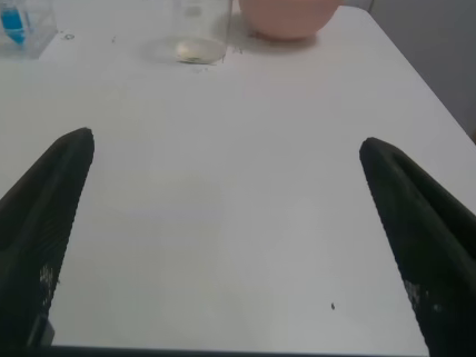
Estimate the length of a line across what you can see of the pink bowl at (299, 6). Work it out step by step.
Actual span ≈ 13.0 cm
Edges: (239, 2), (341, 2)
Apparent span = 341 − 239 = 102 px
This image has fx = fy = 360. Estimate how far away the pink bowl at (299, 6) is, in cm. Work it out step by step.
Depth = focal length × actual span ÷ apparent span = 360 × 13.0 ÷ 102 = 45.9 cm
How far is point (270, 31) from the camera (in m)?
0.484
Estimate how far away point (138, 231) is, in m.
0.267
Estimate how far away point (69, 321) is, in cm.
21.6
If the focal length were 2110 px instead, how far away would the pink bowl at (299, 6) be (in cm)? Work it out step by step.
Depth = focal length × actual span ÷ apparent span = 2110 × 13.0 ÷ 102 = 268.9 cm
